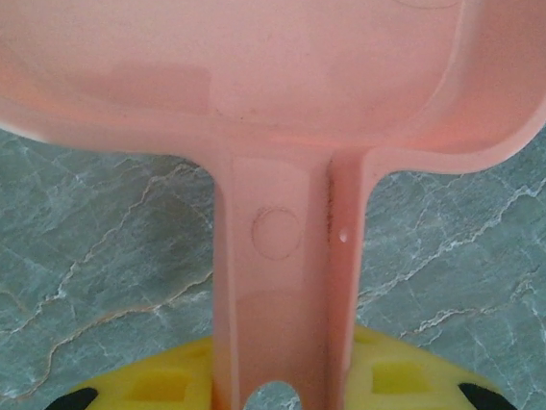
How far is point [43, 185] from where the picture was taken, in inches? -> Maybe 4.6 in.
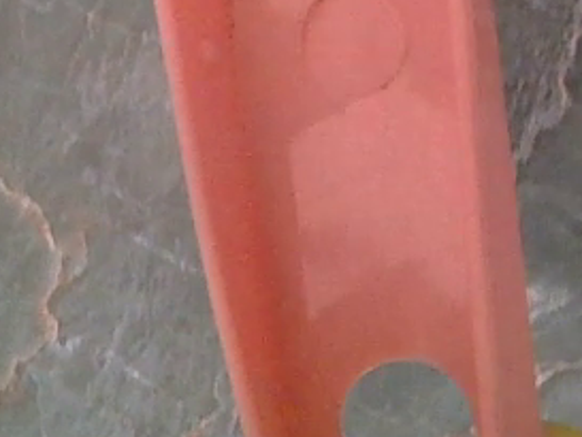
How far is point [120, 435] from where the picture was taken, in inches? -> Maybe 5.9 in.
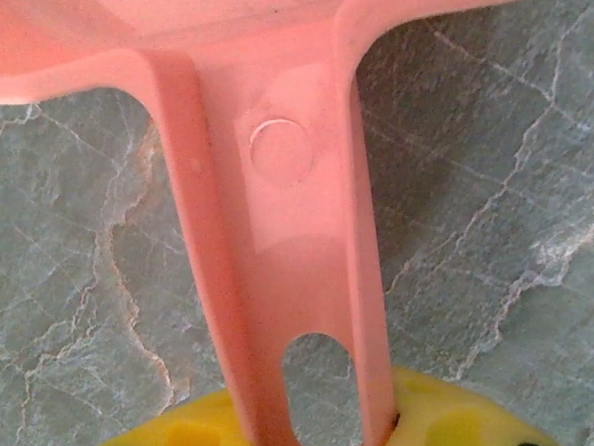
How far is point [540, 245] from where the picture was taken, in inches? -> Maybe 3.3 in.
